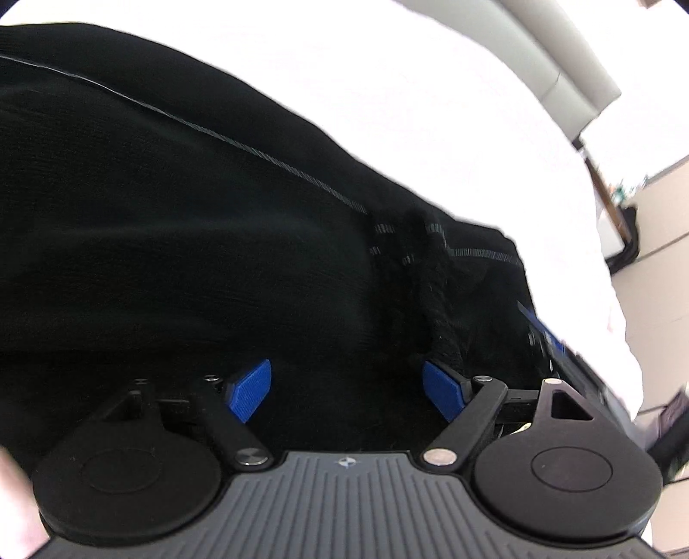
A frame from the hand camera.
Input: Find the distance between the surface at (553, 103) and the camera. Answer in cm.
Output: I'd say 91.1 centimeters.
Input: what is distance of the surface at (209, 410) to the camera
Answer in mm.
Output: It's 79 millimeters away.
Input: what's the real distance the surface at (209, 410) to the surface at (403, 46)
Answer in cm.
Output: Straight line: 65.4 centimeters.
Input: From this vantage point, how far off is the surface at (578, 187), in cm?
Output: It's about 75.9 centimeters away.
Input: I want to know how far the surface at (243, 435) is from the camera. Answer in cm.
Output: Maybe 6.9 centimeters.
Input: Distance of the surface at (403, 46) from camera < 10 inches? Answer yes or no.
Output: no
